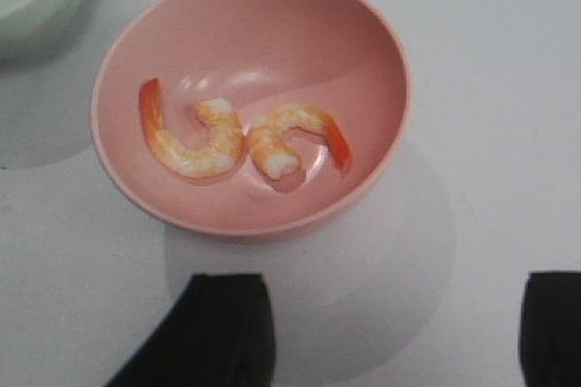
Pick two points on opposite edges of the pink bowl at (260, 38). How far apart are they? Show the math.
Physical span ≈ 13.2 cm
Opposite edges: (91, 103), (408, 103)
Span in pixels = 408 - 91 = 317 px
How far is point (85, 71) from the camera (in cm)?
35.2
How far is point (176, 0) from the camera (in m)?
0.301
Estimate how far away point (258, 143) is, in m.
0.315
